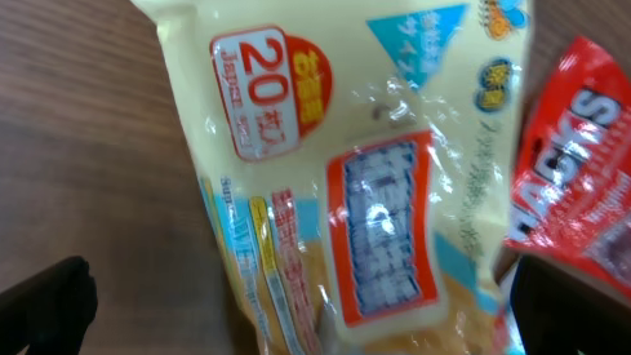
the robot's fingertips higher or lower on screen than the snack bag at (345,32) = Lower
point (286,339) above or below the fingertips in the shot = Below
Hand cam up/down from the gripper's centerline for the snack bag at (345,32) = Up
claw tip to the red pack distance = 202mm
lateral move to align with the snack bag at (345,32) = Right by 13mm
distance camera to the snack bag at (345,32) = 124mm
